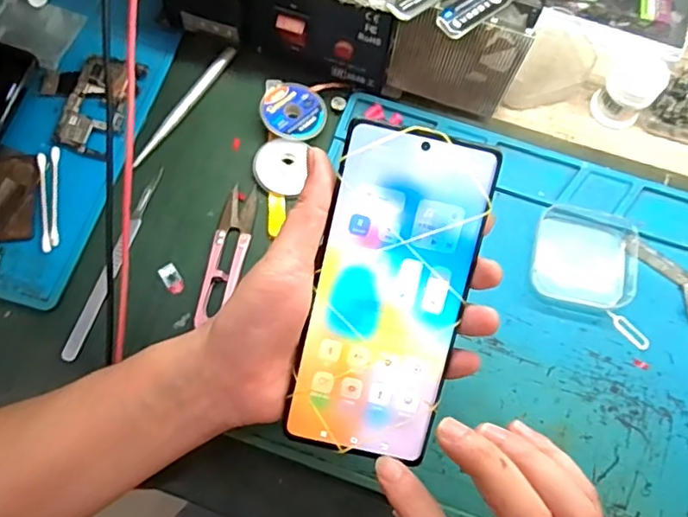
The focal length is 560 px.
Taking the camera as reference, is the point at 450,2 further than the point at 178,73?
No

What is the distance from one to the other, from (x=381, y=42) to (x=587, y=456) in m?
0.279

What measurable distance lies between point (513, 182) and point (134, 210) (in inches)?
10.10

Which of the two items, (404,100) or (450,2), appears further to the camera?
(404,100)

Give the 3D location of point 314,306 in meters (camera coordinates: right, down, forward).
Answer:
(-0.014, 0.024, 0.276)

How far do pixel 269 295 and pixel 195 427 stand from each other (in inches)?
3.29

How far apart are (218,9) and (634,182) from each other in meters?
0.303

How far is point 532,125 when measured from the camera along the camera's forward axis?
40.7 cm

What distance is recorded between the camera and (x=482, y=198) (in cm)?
26.8

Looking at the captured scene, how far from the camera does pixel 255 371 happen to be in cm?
27.0

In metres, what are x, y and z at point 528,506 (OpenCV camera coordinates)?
(0.073, 0.098, 0.223)

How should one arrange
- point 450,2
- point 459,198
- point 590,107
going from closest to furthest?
point 459,198
point 450,2
point 590,107

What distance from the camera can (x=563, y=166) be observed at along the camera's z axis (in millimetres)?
389

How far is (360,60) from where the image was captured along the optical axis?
0.373 m

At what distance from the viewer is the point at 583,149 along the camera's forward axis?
15.78 inches

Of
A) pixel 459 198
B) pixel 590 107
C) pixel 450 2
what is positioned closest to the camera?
pixel 459 198

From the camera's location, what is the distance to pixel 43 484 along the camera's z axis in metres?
0.274

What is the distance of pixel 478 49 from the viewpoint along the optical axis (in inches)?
13.98

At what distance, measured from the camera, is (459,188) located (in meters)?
0.267

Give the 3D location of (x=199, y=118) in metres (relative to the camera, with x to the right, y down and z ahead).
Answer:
(-0.103, -0.100, 0.399)

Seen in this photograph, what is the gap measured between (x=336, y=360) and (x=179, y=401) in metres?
0.080

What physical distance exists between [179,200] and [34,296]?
108 mm

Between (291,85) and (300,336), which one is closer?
(300,336)
